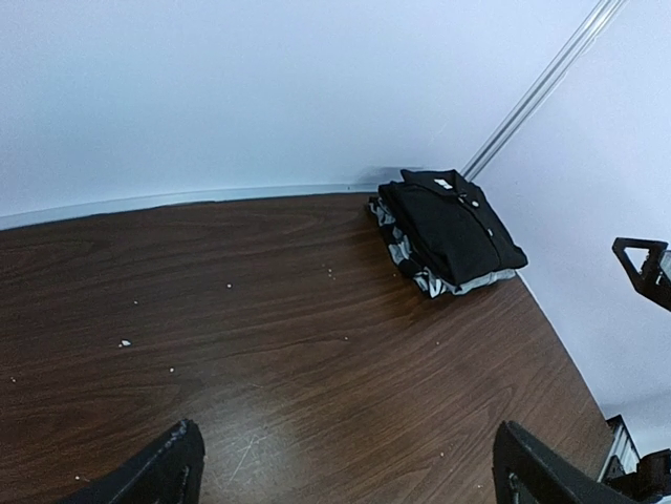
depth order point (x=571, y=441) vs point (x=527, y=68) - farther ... Point (x=527, y=68).
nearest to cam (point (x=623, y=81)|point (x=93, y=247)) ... Point (x=93, y=247).
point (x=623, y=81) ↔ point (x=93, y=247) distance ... 95.1 cm.
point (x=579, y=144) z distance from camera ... 61.7 cm.
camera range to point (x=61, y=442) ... 21.5 cm.
